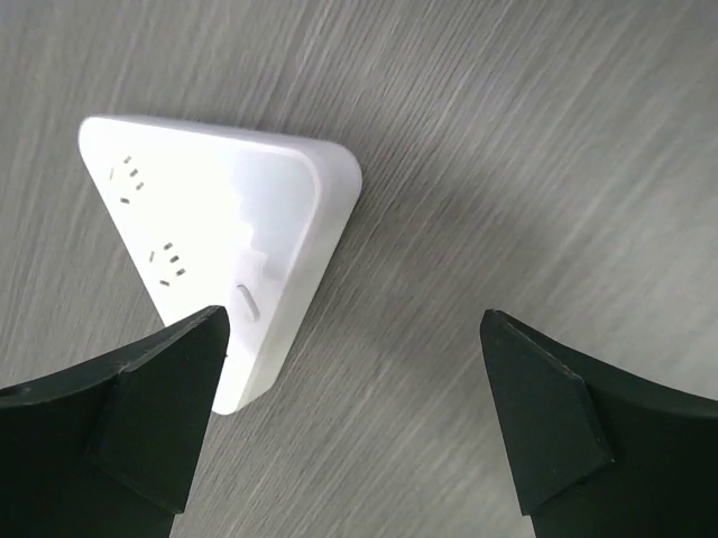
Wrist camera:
Q: Along the viewing direction, how far away is the spot at pixel column 233, row 416? Give it in centimeters.
A: 24.5
Q: How much greater is the camera distance to the spot at pixel column 476, row 383 than to the spot at pixel column 175, row 326? Give it in centimeters.
A: 7.8
Q: How far is the spot at pixel column 71, row 500 from me, looking through this camera? Give it in centimeters.
A: 7.2
Q: I want to know how far the spot at pixel column 210, row 48 is from the camera. Give it in centimeters.
A: 21.0
